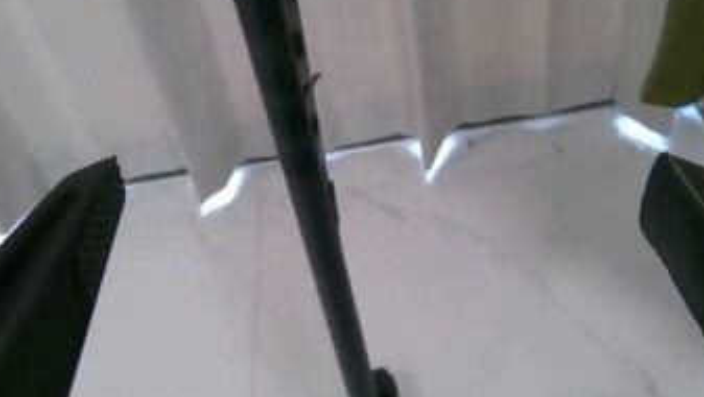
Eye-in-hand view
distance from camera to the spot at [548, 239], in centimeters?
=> 110.3 centimeters
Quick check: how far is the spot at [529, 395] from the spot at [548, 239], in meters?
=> 0.291 meters
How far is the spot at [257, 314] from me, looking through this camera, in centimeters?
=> 106.4 centimeters
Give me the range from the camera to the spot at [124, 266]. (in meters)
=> 1.182 meters
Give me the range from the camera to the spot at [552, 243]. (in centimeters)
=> 109.8 centimeters
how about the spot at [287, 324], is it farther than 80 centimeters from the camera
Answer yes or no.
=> yes
